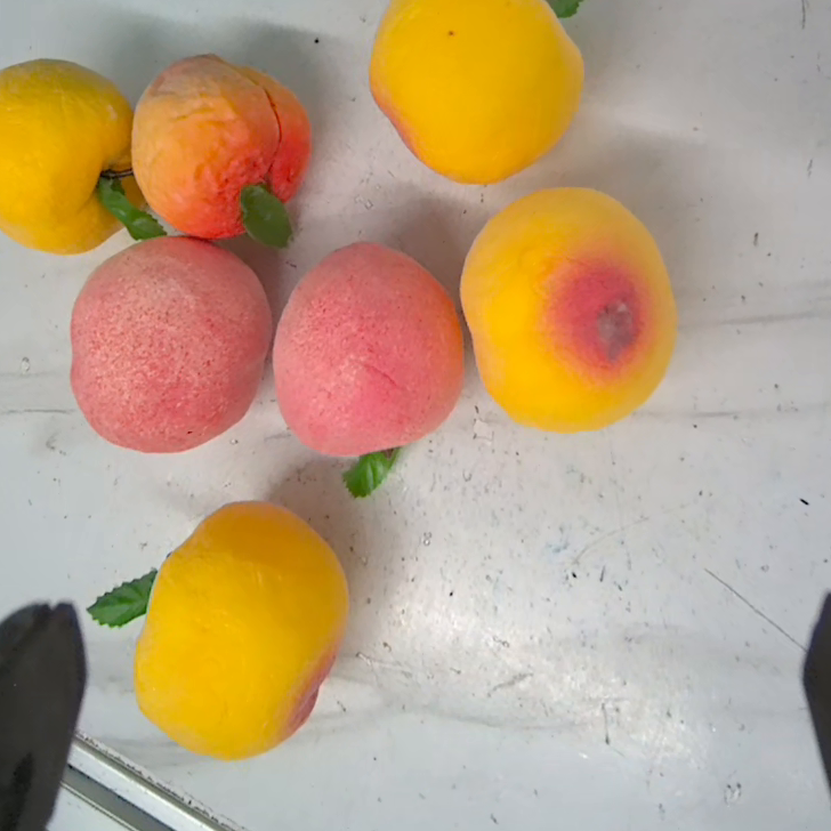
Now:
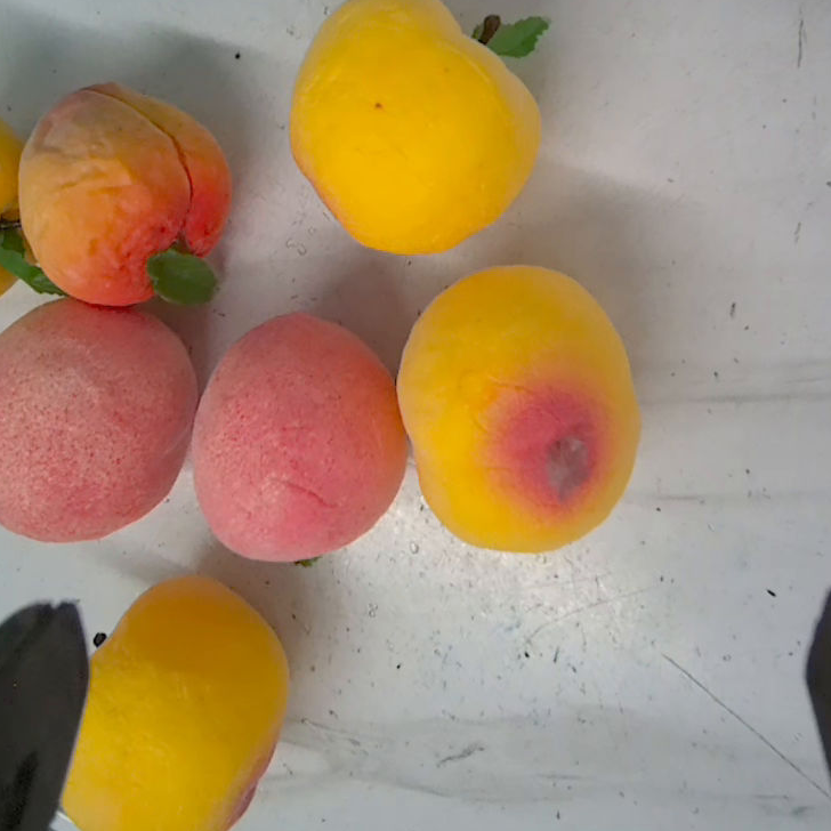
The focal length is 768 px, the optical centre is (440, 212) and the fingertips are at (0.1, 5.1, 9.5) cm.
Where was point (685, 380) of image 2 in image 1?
[715, 304]
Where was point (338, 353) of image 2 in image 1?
[406, 267]
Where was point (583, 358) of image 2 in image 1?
[627, 244]
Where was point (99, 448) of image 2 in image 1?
[193, 348]
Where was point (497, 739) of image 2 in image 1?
[546, 663]
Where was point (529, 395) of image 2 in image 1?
[581, 266]
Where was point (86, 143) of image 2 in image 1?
[196, 86]
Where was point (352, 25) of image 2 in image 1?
out of view
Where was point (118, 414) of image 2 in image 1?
[210, 321]
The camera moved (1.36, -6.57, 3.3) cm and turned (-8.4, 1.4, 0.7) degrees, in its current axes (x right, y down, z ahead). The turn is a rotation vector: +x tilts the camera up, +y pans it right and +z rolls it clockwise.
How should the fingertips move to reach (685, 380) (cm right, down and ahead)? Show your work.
Match in image 1: (715, 304)
Lens distortion: small
Corrected for the turn = (715, 304) rotated by (8.4, -1.4, -0.7) degrees = (693, 187)
Shift in y = 187 - 380 = -193 px
Pixels from centre = 187 - 212 = -25 px
Depth = (focal length * move down - pixels from centre * move ahead) / shift = (768 * (-6.57) - (-25) * 3.3) / (-193) = (-5045.76 - (-82.5)) / (-193) = -4963.26 / (-193) = 25.7 cm
Right of the camera ~ 8.2 cm
Down from the camera ~ 5.3 cm
Offset = (right, down, depth) - fingertips = (8.2, 5.3, 25.7) - (0.1, 5.1, 9.5) = (8.1, 0.2, 16.2) cm
If I closed now, would that point be between the fingertips? no
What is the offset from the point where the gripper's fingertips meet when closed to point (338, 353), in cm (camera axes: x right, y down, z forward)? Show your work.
Match in image 1: (406, 267)
Lens distortion: small
Corrected for the turn = (406, 267) rotated by (8.4, -1.4, -0.7) degrees = (387, 155)
Shift in y = 155 - 353 = -198 px
Pixels from centre = 155 - 212 = -57 px
Depth = (focal length * move down - pixels from centre * move ahead) / shift = (768 * (-6.57) - (-57) * 3.3) / (-198) = (-5045.76 - (-188.1)) / (-198) = -4857.66 / (-198) = 24.5 cm
Right of the camera ~ -3.3 cm
Down from the camera ~ 4.2 cm
Offset = (right, down, depth) - fingertips = (-3.3, 4.2, 24.5) - (0.1, 5.1, 9.5) = (-3.4, -0.9, 15.0) cm
If I closed now, would that point be between the fingertips? no
